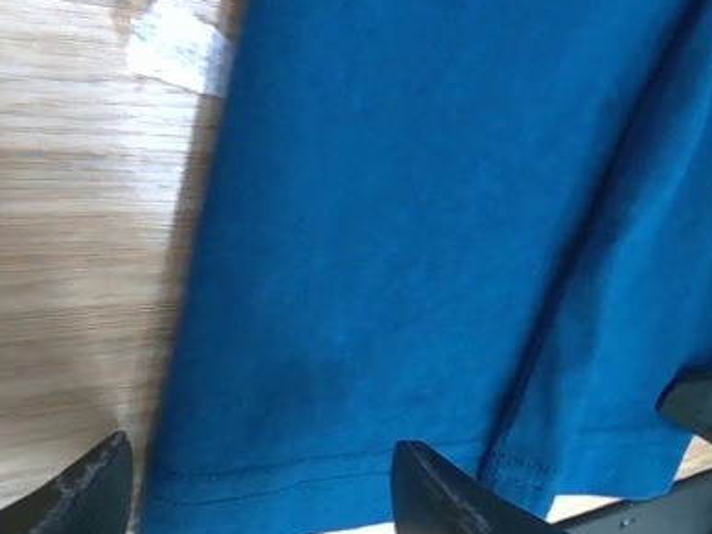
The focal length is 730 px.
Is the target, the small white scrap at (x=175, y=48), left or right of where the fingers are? I'd say left.
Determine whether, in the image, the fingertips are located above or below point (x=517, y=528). The fingertips appear above point (x=517, y=528) in the image.
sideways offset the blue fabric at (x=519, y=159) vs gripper Around 5.8 centimetres to the right.
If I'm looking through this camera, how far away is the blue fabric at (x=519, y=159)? Roughly 16.3 centimetres from the viewpoint.
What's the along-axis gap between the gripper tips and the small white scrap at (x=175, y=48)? 3.5 centimetres.
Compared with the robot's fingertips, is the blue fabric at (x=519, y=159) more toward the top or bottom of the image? The blue fabric at (x=519, y=159) is nearer the top of the image than the robot's fingertips.
